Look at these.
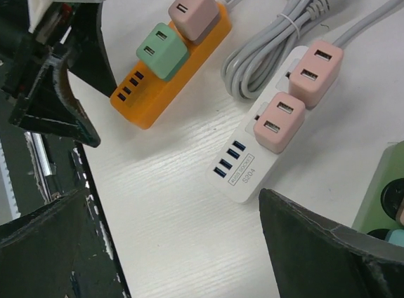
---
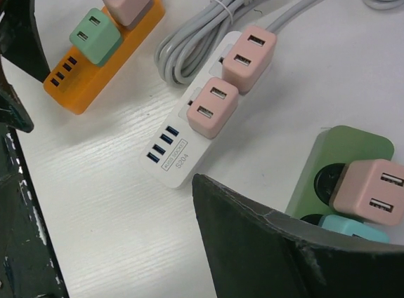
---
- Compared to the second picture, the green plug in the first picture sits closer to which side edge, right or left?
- Right.
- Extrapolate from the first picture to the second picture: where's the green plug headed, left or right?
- Left.
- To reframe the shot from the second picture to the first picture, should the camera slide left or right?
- Left.
